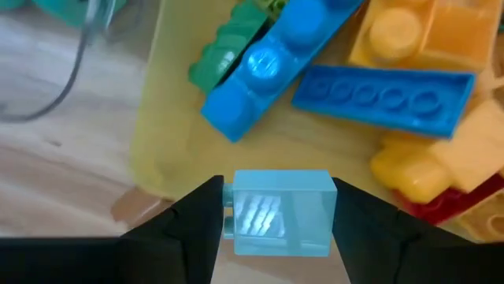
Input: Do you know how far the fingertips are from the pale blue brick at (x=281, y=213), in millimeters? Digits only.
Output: 17
